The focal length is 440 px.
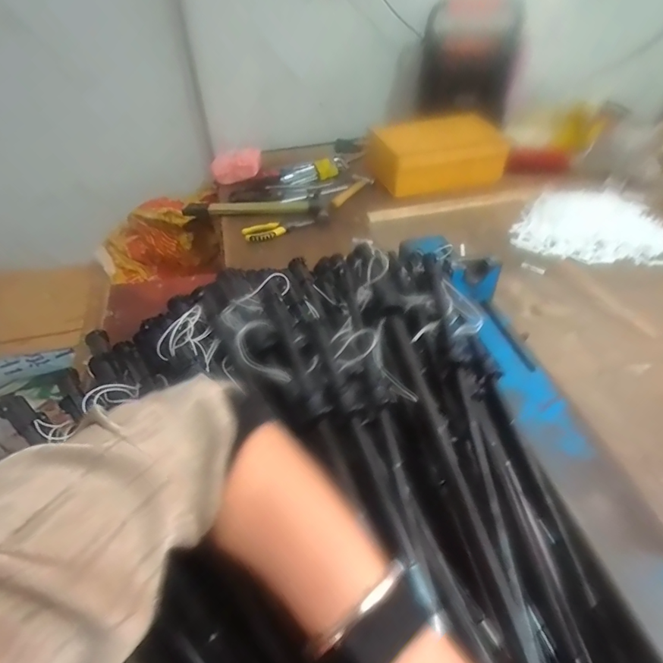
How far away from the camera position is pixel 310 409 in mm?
358

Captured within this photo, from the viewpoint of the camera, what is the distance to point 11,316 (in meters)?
1.216

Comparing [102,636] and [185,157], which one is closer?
[102,636]

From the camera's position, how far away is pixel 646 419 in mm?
563

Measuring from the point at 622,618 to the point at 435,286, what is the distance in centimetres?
34.0

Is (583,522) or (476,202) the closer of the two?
(583,522)

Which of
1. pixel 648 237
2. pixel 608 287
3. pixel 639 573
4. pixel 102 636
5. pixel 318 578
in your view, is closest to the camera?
pixel 102 636

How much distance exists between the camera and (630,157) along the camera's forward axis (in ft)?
3.347

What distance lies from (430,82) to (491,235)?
0.501 metres

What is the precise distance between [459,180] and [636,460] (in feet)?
2.280

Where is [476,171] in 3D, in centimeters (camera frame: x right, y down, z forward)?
(33.1, -36.5, 100.8)

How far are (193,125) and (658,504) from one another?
1.188 m

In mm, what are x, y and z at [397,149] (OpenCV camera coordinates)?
(141, -392, 948)

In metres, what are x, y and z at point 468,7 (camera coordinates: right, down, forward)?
(0.305, -0.723, 0.982)

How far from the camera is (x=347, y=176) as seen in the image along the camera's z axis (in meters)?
1.096

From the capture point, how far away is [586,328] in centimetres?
69.5

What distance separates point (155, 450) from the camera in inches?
8.57

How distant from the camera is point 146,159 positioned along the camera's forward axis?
3.620 ft

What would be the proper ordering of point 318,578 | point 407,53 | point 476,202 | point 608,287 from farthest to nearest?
point 407,53, point 476,202, point 608,287, point 318,578

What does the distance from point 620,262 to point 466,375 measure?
21.45 inches

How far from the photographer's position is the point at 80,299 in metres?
1.344

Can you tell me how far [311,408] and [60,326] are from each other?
1.232 meters

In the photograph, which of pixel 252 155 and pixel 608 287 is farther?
pixel 252 155
